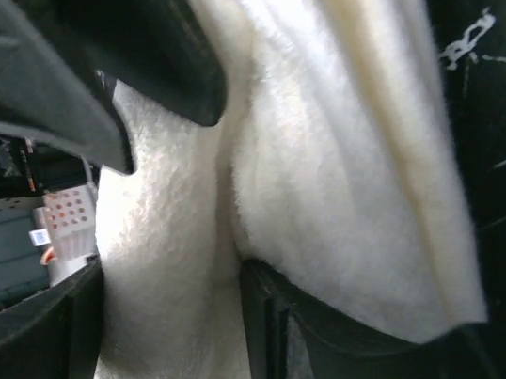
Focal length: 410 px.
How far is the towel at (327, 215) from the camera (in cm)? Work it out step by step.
Actual span ~ 9.2 cm
Edge pixels: (96, 215), (467, 215)
Span in pixels = 467 - 96 = 371 px
Depth = focal length * actual span / span in pixels = 410 * 9.2 / 371 = 10.2 cm
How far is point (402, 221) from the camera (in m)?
0.09
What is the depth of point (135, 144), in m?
0.11
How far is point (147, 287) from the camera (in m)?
0.11
